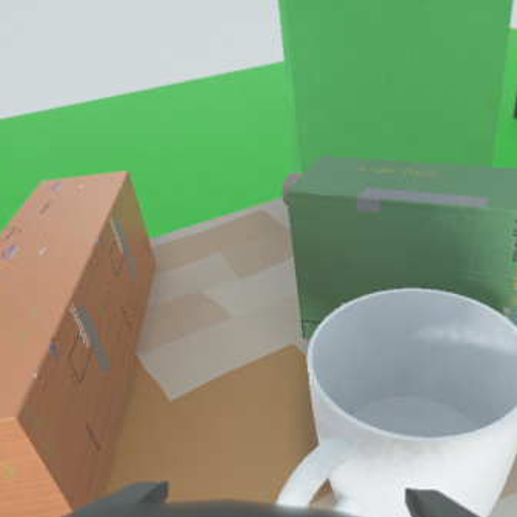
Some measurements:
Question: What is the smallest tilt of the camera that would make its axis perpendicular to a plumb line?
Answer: 31°

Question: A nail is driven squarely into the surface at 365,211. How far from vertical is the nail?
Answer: 90°

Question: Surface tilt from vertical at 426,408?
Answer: 89°

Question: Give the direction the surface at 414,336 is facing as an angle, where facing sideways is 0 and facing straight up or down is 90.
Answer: 2°

